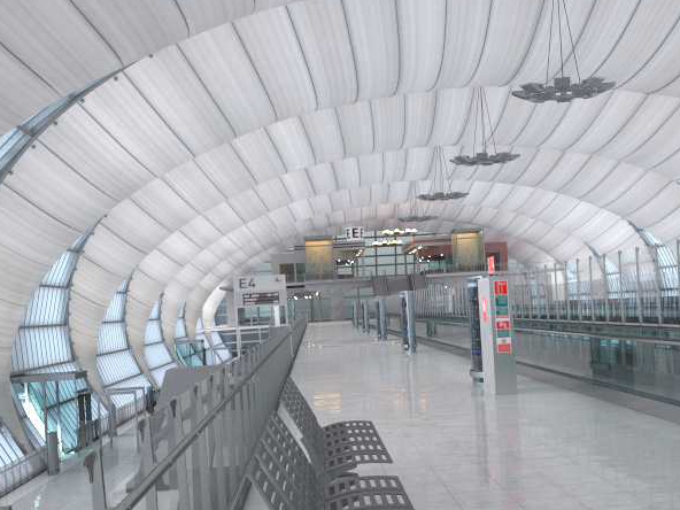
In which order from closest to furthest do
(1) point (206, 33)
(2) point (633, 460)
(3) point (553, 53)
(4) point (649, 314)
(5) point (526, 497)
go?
(5) point (526, 497) → (2) point (633, 460) → (4) point (649, 314) → (1) point (206, 33) → (3) point (553, 53)

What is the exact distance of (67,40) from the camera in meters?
27.2

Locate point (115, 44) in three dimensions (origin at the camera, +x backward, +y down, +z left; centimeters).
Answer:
(-2866, -574, 610)

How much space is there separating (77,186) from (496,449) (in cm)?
3697

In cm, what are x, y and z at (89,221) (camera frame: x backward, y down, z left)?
(-4717, -150, 1130)

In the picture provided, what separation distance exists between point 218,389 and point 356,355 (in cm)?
2368

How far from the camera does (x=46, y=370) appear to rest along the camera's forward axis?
57278mm

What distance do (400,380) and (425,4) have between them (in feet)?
82.5

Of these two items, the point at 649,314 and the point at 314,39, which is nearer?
the point at 649,314

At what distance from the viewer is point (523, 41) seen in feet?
145

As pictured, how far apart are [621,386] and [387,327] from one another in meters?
41.9

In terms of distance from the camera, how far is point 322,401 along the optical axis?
16282mm

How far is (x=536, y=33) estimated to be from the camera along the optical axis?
4369cm

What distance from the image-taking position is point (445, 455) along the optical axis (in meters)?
9.66

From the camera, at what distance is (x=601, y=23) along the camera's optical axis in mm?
43135

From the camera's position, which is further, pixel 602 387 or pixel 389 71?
pixel 389 71

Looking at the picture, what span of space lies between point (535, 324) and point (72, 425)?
32.1 metres

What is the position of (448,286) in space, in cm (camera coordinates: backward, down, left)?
(-4084, 128, -438)

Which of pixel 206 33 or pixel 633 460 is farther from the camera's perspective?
pixel 206 33

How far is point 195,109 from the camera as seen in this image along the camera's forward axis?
4379cm

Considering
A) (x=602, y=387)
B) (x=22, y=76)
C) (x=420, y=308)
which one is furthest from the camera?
(x=420, y=308)

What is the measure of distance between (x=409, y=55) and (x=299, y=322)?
14.9m

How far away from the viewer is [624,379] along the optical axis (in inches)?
511
